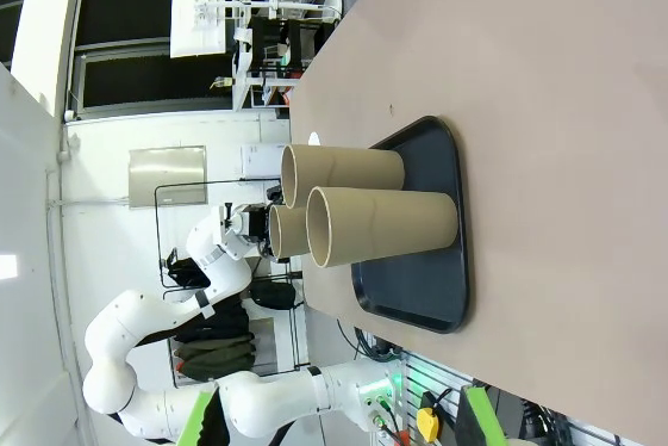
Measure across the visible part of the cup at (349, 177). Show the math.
Physical size ≈ 17.2 cm
Edge pixels: (281, 177), (404, 177)
Size in the image = 404 - 281 = 123 px
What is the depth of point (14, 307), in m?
2.511
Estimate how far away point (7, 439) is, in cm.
203.4
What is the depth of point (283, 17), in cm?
285.0
